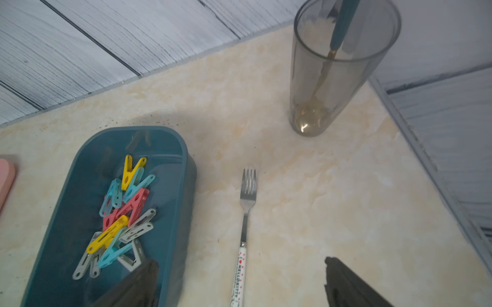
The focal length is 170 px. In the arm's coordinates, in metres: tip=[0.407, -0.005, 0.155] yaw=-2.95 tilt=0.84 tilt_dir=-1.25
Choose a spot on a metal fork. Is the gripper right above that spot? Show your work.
Metal fork: at (247, 191)
Going straight down, the gripper lands at: (260, 242)
Gap right in the picture ~ -0.016 m
Gap up in the picture ~ 0.062 m
Picture right, in the arm's axes = (cos(yaw), sin(yaw)) = (cos(-2.95), sin(-2.95)) = (-0.982, -0.190)
Picture up, in the arm's axes = (-sin(yaw), cos(yaw)) = (0.190, -0.982)
Move = gap right * picture right + gap up * picture up = -0.016 * (-0.982, -0.190) + 0.062 * (0.190, -0.982) = (0.027, -0.058) m
Goal = tip + move = (0.407, -0.005) + (0.027, -0.058) = (0.434, -0.063) m
Length of the move = sqrt(0.027**2 + (-0.058)**2) = 0.064 m
Lined up (within 0.02 m)? 0.064 >= 0.02, so no
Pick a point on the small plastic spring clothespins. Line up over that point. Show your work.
Small plastic spring clothespins: at (120, 212)
Going straight down, the gripper lands at: (260, 242)
Gap right in the picture ~ -0.210 m
Gap up in the picture ~ 0.036 m
Picture right, in the arm's axes = (cos(yaw), sin(yaw)) = (cos(-2.95), sin(-2.95)) = (-0.982, -0.190)
Picture up, in the arm's axes = (-sin(yaw), cos(yaw)) = (0.190, -0.982)
Move = gap right * picture right + gap up * picture up = -0.210 * (-0.982, -0.190) + 0.036 * (0.190, -0.982) = (0.213, 0.005) m
Goal = tip + move = (0.407, -0.005) + (0.213, 0.005) = (0.620, 0.000) m
Length of the move = sqrt(0.213**2 + 0.005**2) = 0.213 m
Lined up before the move (within 0.02 m)? 0.213 >= 0.02, so no
